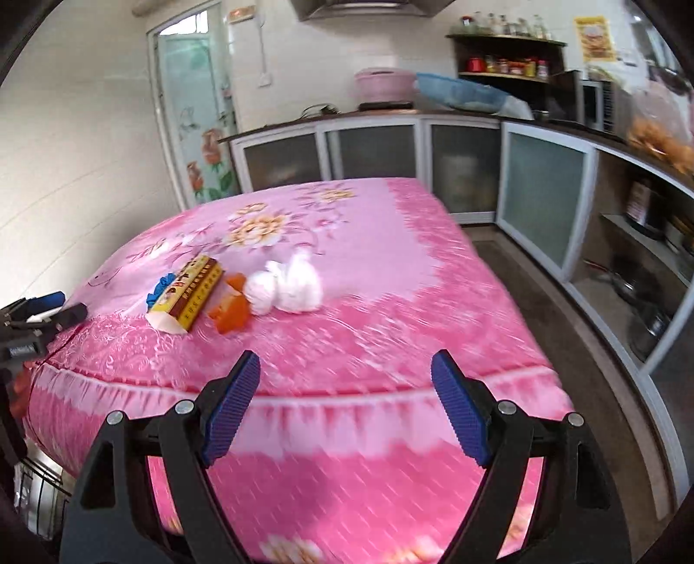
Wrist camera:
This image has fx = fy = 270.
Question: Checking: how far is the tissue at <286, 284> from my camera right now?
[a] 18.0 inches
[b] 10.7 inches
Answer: b

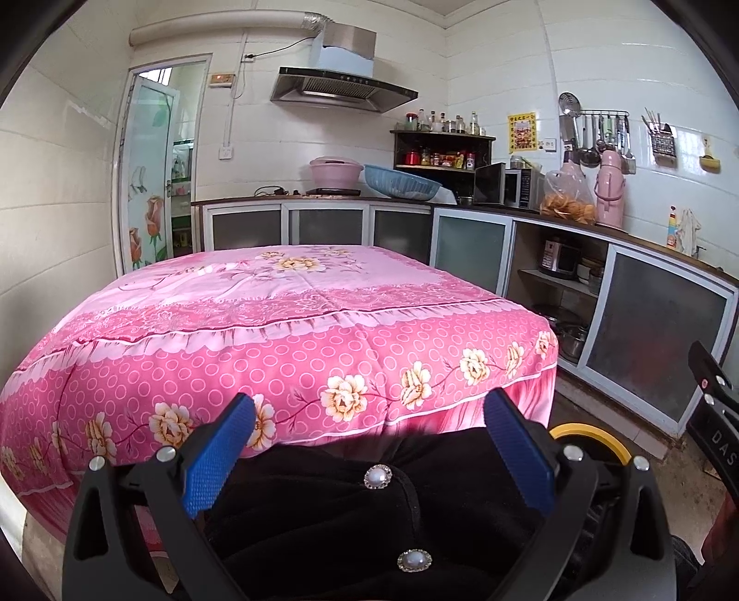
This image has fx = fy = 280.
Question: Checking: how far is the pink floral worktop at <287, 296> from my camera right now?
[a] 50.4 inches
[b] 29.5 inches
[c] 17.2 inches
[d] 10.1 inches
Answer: c

